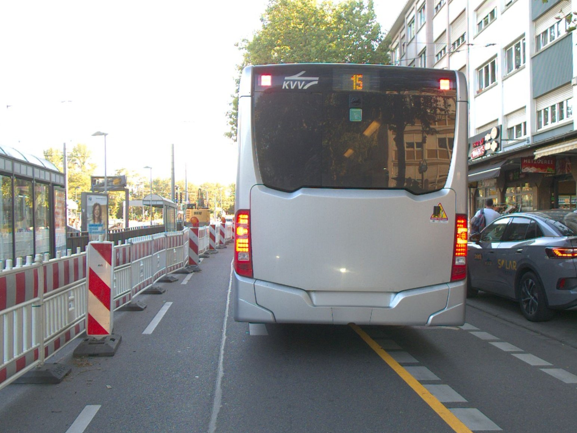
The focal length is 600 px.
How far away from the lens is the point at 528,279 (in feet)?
30.2

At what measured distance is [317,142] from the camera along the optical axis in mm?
6241

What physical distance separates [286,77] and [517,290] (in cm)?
555

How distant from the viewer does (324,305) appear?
630cm

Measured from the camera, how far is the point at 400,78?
20.6 ft

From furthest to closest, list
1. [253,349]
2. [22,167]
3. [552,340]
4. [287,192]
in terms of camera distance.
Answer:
[22,167]
[552,340]
[287,192]
[253,349]

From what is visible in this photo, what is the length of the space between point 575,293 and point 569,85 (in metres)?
14.2

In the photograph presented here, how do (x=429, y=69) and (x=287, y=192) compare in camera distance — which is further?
(x=287, y=192)

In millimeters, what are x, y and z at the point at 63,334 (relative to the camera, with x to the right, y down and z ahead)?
(-2434, 1214, 6585)

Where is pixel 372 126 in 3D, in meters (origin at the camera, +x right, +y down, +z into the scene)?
(0.88, -0.89, 6.26)

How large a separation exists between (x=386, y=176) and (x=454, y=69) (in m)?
1.34

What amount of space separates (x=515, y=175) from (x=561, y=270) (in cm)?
1773

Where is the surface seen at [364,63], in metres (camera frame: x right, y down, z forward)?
(0.81, -1.55, 6.38)

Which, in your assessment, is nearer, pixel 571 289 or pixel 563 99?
pixel 571 289

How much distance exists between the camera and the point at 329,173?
622 centimetres

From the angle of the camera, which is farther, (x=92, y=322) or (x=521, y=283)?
(x=521, y=283)

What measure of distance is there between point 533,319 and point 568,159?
13365mm

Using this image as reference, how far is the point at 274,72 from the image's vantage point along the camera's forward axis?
20.7ft

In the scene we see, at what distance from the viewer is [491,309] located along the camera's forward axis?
10173 mm

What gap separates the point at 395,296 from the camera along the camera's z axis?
6.29 m

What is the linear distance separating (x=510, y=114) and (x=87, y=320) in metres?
23.1

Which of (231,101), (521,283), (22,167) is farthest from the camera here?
(231,101)

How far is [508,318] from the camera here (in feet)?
31.1
